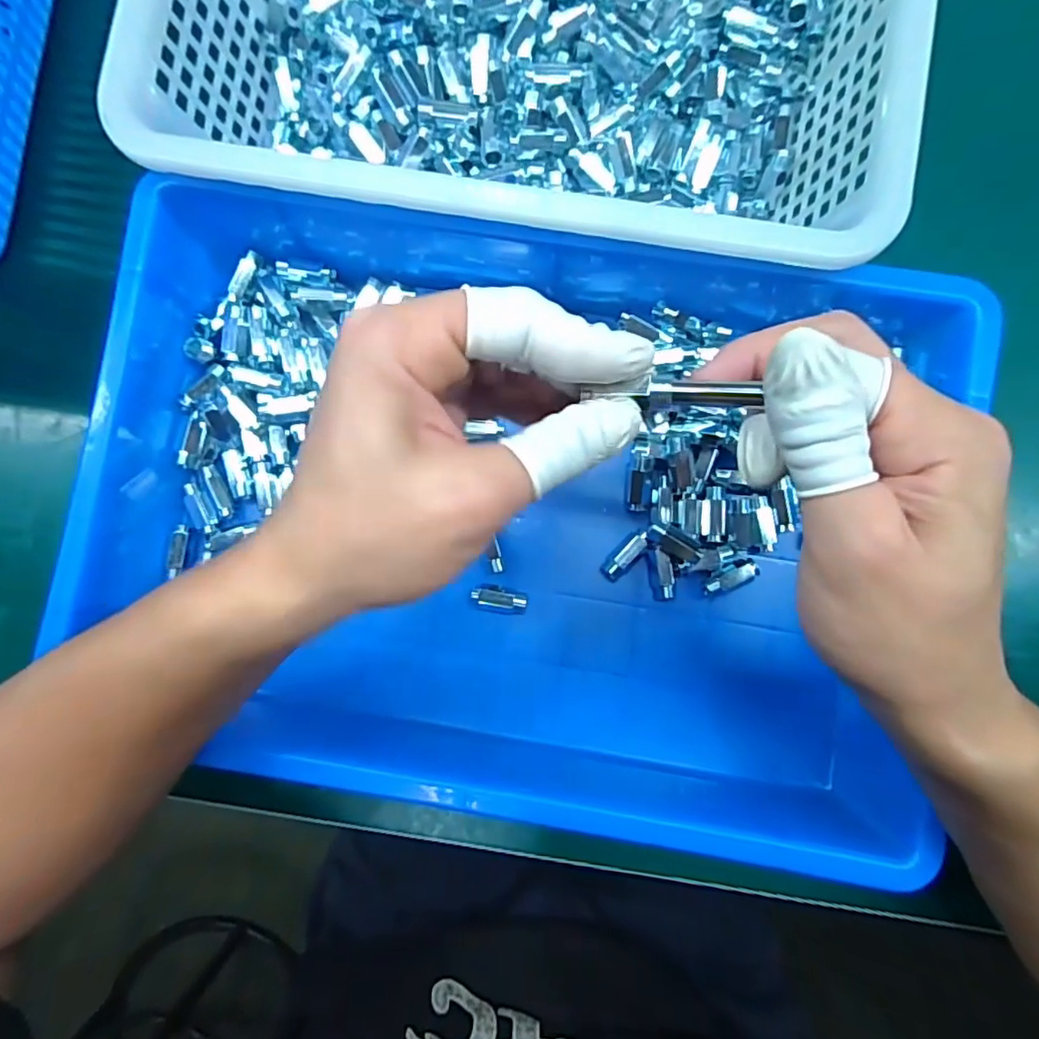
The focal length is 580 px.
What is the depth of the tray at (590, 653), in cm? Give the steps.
Endpoints: (115, 289), (992, 405)
Physical size ≈ 40.8 cm
Apparent size = √((992 − 115)² + (405 − 289)²) = 885 px
Distance = focal length × physical size / apparent size = 580 × 40.8 / 885 = 26.7 cm
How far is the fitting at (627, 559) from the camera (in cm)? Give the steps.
Endpoints: (647, 533), (604, 577)
Physical size ≈ 3.0 cm
Apparent size = √((647 − 604)² + (577 − 533)²) = 62 px
Distance = focal length × physical size / apparent size = 580 × 3.0 / 62 = 28.1 cm
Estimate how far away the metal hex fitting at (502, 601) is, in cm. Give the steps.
Endpoints: (470, 594), (527, 605)
Physical size ≈ 2.9 cm
Apparent size = √((527 − 470)² + (605 − 594)²) = 58 px
Distance = focal length × physical size / apparent size = 580 × 2.9 / 58 = 29.0 cm
